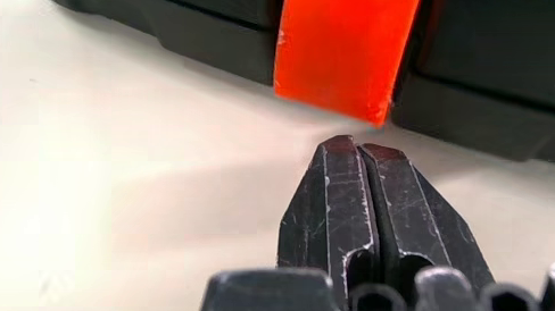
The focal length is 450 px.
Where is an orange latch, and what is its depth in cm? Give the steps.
Location: (350, 26)
Edges: (282, 11), (405, 45)
Size in the image = √((405 - 282)² + (45 - 11)²) = 128 px
Physical size ≈ 2.6 cm
Distance from the camera = focal length × physical size / size in the image = 450 × 2.6 / 128 = 9.1 cm
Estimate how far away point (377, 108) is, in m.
0.098
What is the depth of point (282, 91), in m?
0.103
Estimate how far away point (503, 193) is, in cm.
12.0
